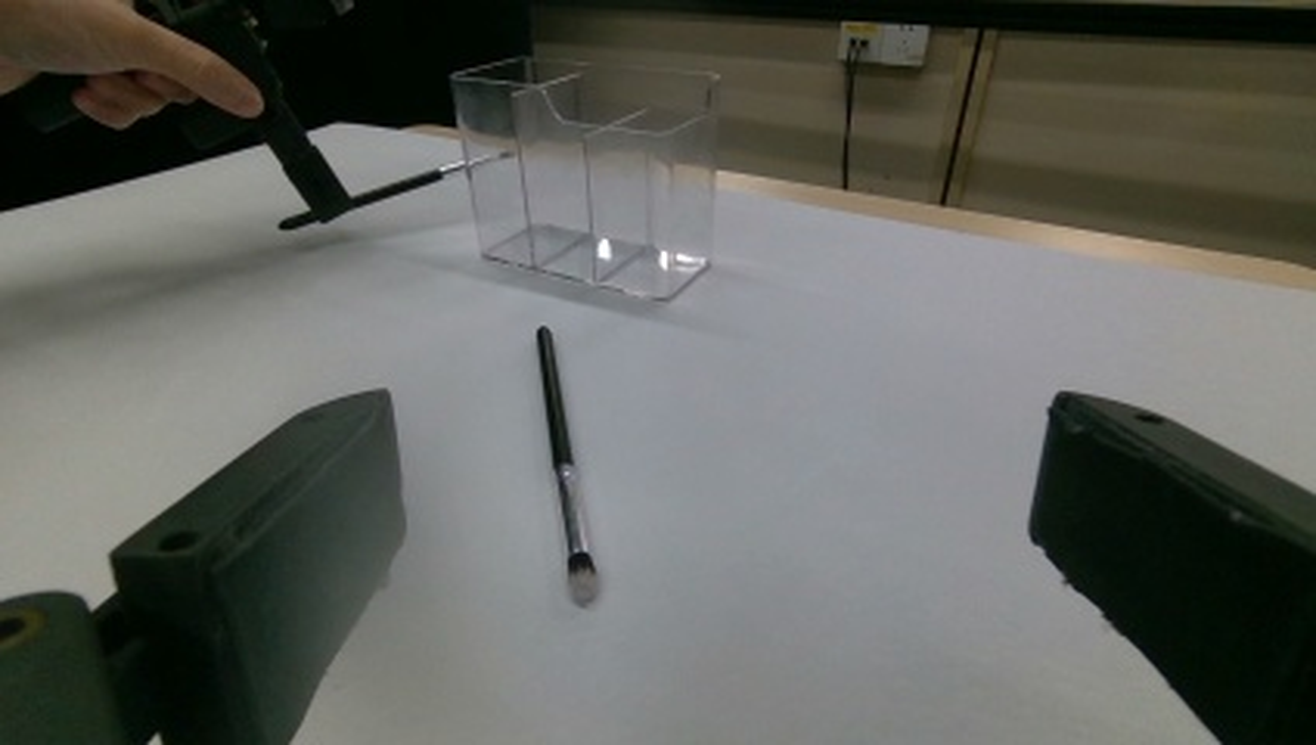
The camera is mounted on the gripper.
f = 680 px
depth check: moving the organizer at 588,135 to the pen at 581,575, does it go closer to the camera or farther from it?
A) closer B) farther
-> A
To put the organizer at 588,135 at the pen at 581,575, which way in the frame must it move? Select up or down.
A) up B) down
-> B
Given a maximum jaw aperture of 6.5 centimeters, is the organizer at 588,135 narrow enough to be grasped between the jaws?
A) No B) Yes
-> A
